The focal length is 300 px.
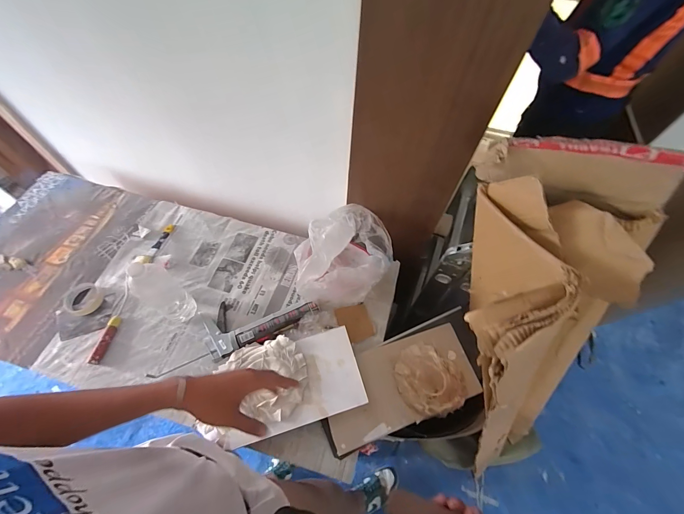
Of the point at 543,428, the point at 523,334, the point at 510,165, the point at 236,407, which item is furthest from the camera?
the point at 543,428

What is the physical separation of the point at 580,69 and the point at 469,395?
3.006 feet

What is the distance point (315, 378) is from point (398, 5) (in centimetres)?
72.2

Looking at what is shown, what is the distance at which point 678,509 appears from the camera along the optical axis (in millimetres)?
1206

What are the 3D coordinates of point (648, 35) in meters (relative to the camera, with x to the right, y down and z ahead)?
(0.802, -0.579, 0.784)

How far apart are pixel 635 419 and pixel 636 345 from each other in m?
0.365

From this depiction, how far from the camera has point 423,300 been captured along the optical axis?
47.04 inches

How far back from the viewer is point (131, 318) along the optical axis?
79.0cm

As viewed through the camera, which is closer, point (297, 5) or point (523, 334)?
point (523, 334)

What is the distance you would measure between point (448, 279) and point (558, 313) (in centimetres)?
46.8

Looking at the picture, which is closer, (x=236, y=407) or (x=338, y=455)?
(x=236, y=407)

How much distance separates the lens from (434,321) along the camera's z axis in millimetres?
829

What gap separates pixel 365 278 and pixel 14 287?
3.110ft

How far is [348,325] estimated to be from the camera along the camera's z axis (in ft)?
2.597

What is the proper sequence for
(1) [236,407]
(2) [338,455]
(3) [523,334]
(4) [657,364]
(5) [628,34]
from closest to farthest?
(3) [523,334]
(1) [236,407]
(2) [338,455]
(5) [628,34]
(4) [657,364]

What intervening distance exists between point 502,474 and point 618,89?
146.6 cm

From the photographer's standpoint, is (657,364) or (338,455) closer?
(338,455)

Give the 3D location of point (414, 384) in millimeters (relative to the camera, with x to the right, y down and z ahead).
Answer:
(174, 306, 722)

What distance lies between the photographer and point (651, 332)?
1545 mm

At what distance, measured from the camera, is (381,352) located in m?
0.747

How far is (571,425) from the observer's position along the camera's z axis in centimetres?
132.8

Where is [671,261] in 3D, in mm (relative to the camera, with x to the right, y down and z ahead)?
(688, 8, 625)

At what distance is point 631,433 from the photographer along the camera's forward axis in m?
1.369
